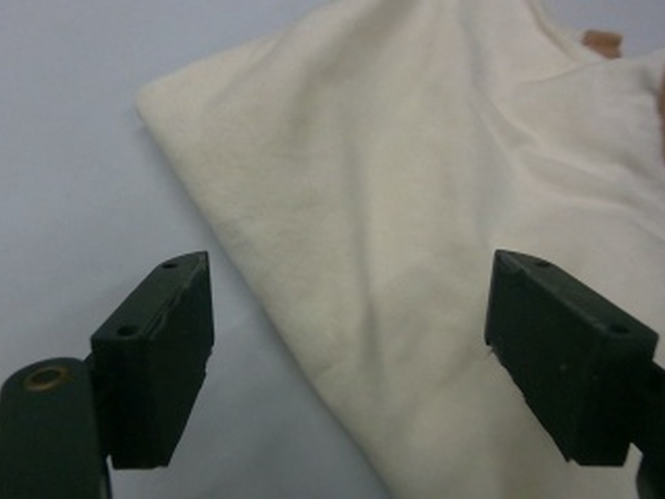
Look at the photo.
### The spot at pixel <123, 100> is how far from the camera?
about 15.3 centimetres

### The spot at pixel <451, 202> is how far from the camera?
about 13.1 centimetres

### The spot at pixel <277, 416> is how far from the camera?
about 11.4 centimetres

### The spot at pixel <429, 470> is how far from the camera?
about 10.4 centimetres

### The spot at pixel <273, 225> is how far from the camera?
about 12.1 centimetres

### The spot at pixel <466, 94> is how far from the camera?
about 14.6 centimetres

